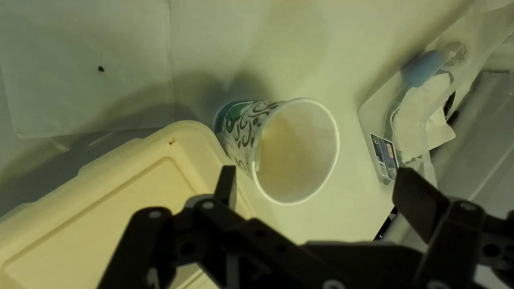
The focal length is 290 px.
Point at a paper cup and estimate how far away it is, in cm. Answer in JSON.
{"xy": [277, 135], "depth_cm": 30.9}
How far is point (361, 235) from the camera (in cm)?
50.4
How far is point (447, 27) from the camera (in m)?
0.48
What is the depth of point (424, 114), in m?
0.32
